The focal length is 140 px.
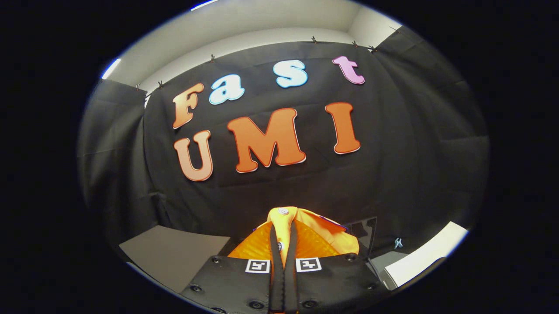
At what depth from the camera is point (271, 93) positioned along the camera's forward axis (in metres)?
0.715

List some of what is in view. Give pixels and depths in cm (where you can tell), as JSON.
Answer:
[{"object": "small clip", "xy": [398, 243]}, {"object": "orange garment", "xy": [305, 240], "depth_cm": 9.4}, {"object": "dark glossy panel", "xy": [364, 231], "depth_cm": 28.5}]

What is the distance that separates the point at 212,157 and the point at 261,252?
759mm

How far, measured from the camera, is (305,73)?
708 millimetres

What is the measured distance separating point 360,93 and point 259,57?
742 millimetres

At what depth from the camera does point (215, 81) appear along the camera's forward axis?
2.463ft

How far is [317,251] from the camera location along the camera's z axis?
0.079m

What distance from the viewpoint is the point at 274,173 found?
70.8cm

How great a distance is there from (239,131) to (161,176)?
0.733 m

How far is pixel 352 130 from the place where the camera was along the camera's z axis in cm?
68.8

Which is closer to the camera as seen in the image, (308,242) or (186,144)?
(308,242)

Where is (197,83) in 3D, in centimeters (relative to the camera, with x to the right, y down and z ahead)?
(-63.1, -66.7, 75.8)

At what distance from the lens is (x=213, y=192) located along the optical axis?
0.749 meters

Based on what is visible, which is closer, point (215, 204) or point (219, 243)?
point (219, 243)

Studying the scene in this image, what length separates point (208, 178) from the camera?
0.743 meters

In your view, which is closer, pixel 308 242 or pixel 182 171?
pixel 308 242

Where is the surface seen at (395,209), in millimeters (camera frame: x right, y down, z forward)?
(784, 379, 720)

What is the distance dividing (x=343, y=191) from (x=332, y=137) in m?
0.331
